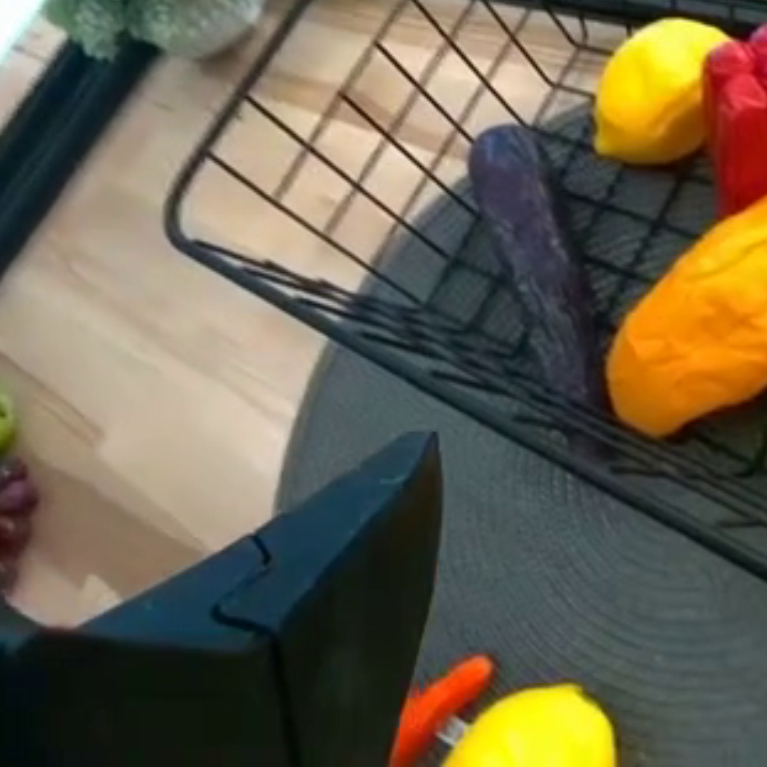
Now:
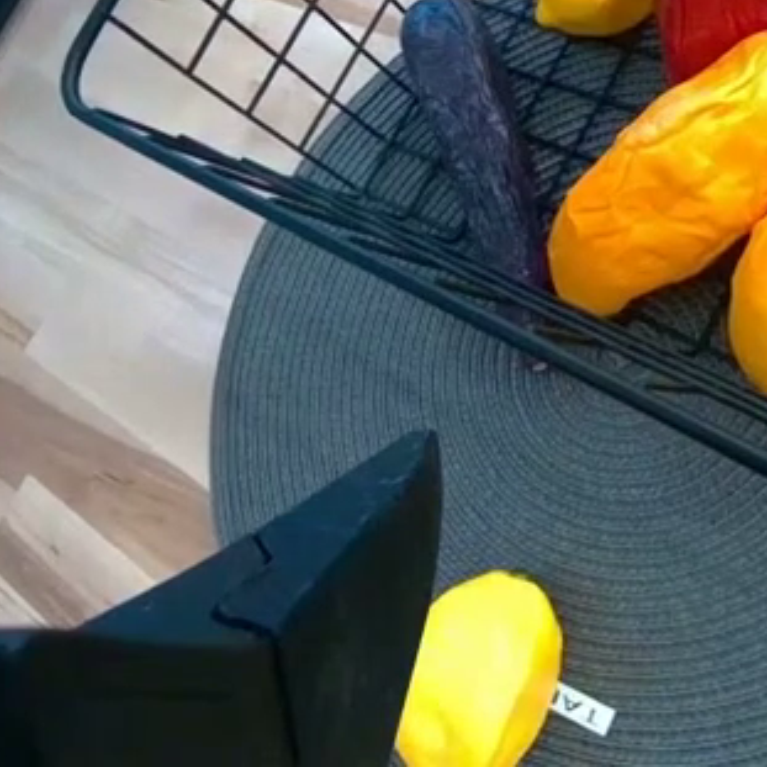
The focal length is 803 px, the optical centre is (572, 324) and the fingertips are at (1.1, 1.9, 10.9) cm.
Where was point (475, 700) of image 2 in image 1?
out of view
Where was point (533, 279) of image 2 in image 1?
[590, 398]
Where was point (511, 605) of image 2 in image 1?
[569, 725]
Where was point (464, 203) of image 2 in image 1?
[525, 321]
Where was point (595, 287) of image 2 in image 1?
[652, 409]
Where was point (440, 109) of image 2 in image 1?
[504, 234]
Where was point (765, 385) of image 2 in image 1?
out of view
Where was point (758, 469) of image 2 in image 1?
out of view
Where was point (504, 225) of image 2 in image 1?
[563, 344]
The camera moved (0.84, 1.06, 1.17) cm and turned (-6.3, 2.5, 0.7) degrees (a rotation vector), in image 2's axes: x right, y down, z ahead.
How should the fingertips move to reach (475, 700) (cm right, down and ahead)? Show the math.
In image 1: out of view, so can't triangulate
Estimated depth: about 24.2 cm
Right of the camera = (x - centre x) * depth / focal length = (475 - 572) * 24.2 / 803 = -2.9 cm
Down from the camera = (y - centre y) * depth / focal length = (700 - 324) * 24.2 / 803 = 11.3 cm
From the fingertips = (right, down, depth) - fingertips = (-2.9, 11.3, 24.2) - (1.1, 1.9, 10.9) = (-4.0, 9.4, 13.3) cm
Is that point where the fingertips would close? no
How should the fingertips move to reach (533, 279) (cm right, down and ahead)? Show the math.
In image 1: (590, 398)
Lens distortion: small
Corrected for the turn = (590, 398) rotated by (6.3, -2.5, -0.7) degrees = (555, 309)
Parallax in y = 309 - 279 = 30 px
Pixels from centre = 309 - 324 = -15 px
Depth = (focal length * move down - pixels from centre * move ahead) / parallax = (803 * 1.06 - (-15) * 1.17) / 30 = (851.18 - (-17.55)) / 30 = 868.73 / 30 = 29.0 cm
Right of the camera = (x - centre x) * depth / focal length = (533 - 572) * 29.0 / 803 = -1.4 cm
Down from the camera = (y - centre y) * depth / focal length = (279 - 324) * 29.0 / 803 = -1.6 cm
From the fingertips = (right, down, depth) - fingertips = (-1.4, -1.6, 29.0) - (1.1, 1.9, 10.9) = (-2.5, -3.5, 18.1) cm
Is that point where the fingertips would close? no
